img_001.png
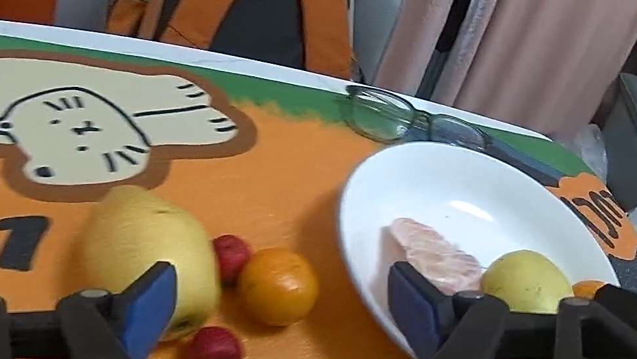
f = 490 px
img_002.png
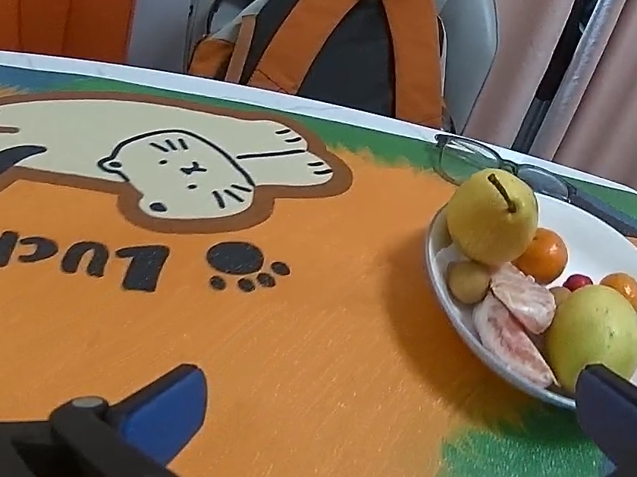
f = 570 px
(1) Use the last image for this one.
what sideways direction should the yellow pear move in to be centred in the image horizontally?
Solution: Left.
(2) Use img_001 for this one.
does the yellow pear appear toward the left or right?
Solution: Left.
